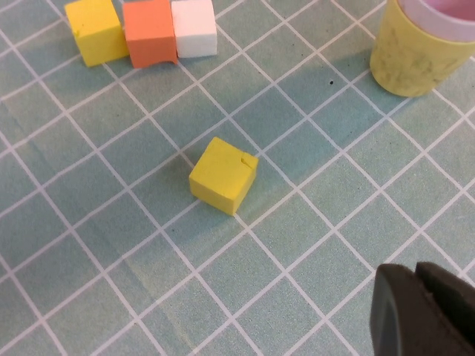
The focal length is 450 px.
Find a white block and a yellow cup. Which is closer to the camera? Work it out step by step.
White block: at (194, 15), depth ≈ 37.2 cm
Yellow cup: at (411, 61), depth ≈ 33.3 cm
Comparison: 33.3 < 37.2
Answer: yellow cup
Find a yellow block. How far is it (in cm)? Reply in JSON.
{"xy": [223, 174], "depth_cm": 31.1}
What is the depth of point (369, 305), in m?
0.316
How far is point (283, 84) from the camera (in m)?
0.387
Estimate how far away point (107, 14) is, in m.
0.357
